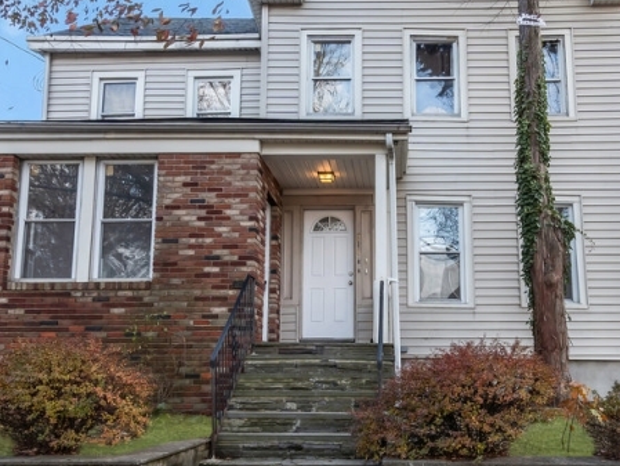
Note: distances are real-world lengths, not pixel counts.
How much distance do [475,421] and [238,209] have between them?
4856 mm

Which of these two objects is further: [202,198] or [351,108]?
[351,108]

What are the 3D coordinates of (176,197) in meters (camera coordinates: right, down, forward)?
(-1.76, -0.47, 10.43)

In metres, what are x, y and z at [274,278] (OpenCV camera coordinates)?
(-0.55, 0.70, 12.30)

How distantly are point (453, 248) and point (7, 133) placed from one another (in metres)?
6.91

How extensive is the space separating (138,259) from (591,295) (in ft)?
22.9

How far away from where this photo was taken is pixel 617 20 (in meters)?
13.3

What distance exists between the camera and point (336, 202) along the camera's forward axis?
1317cm

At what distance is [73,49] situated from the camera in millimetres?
14598

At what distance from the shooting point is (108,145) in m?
10.5

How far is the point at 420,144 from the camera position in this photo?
42.6 feet

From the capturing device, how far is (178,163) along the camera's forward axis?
10499 mm

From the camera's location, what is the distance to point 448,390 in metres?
6.66

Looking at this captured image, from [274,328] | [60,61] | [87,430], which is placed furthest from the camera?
[60,61]

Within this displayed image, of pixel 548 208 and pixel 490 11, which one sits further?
pixel 490 11

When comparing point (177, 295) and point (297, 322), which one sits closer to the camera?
point (177, 295)

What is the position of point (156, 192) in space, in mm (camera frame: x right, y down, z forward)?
(-2022, -530, 10486)

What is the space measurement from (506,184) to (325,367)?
4712 mm

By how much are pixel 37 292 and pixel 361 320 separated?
5.15 meters

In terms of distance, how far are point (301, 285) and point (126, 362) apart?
388 cm

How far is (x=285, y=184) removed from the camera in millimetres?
12741

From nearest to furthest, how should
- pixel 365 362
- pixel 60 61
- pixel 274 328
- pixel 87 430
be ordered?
pixel 87 430 < pixel 365 362 < pixel 274 328 < pixel 60 61

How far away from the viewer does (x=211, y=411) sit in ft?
29.7
